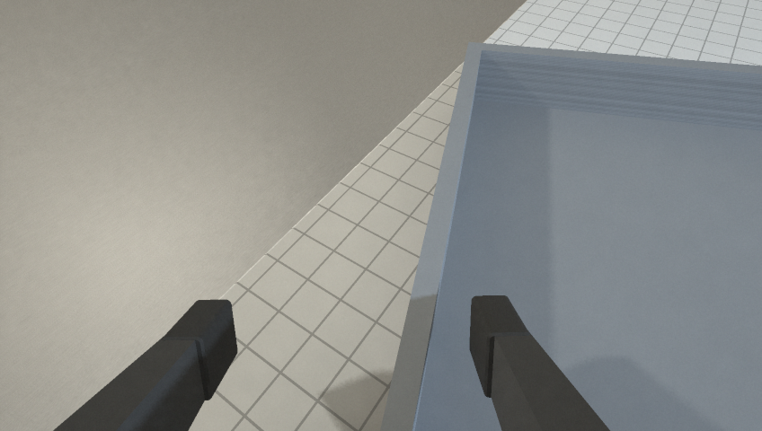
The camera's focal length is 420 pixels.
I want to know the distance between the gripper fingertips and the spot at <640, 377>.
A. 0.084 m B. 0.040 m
A
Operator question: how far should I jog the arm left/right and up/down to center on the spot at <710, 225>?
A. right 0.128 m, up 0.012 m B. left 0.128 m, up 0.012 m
A
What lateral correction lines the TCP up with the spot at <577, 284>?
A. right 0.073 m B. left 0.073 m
A
